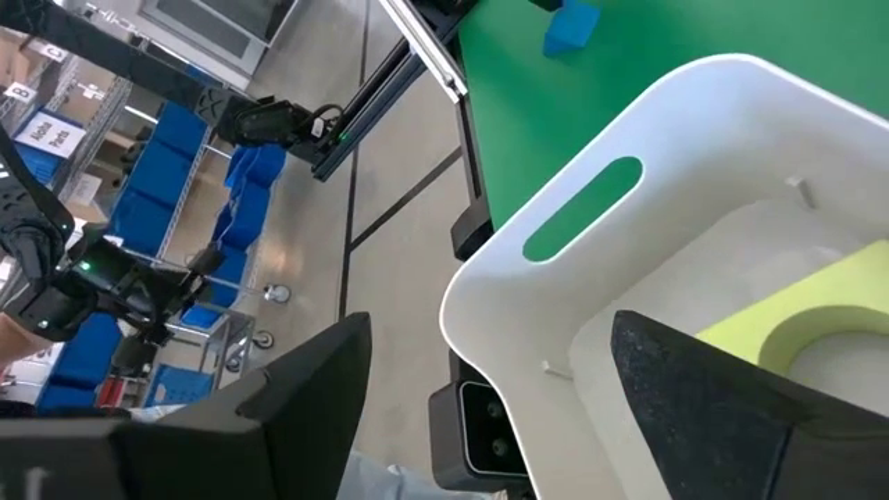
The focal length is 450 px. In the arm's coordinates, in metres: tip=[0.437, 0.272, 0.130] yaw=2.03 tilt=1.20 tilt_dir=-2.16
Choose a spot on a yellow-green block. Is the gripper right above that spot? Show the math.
Yellow-green block: pixel (835, 303)
Where the gripper would land: (712, 404)
Gap right in the image ≈ 0.052 m
Gap up in the image ≈ 0.015 m
Image right, in the arm's axes = (cos(yaw), sin(yaw)) = (cos(2.03), sin(2.03)) = (-0.443, 0.896)
Image up, in the arm's axes = (-sin(yaw), cos(yaw)) = (-0.896, -0.443)
Move = gap right × image right + gap up × image up = 0.052 × (-0.443, 0.896) + 0.015 × (-0.896, -0.443) = (-0.036, 0.040) m
New position = tip + move = (0.437, 0.272) + (-0.036, 0.040) = (0.401, 0.312) m
Length of the move = √((-0.036)² + 0.040²) = 0.054 m
Lined up (within 0.02 m)? 0.054 ≥ 0.02, so no
